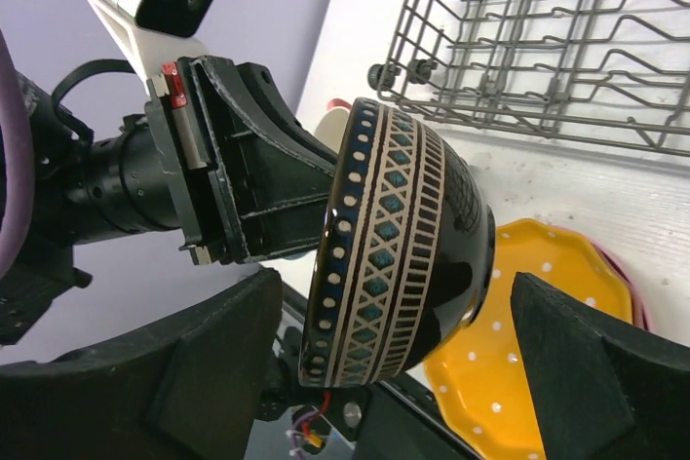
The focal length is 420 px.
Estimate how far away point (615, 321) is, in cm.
9.7
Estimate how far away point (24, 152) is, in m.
0.15
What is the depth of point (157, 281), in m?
0.69
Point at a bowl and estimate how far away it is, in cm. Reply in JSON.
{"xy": [408, 240], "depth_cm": 12.5}
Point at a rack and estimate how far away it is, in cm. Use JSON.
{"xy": [649, 72], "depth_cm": 36.2}
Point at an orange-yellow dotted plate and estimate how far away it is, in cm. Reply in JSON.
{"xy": [475, 371], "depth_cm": 37.6}
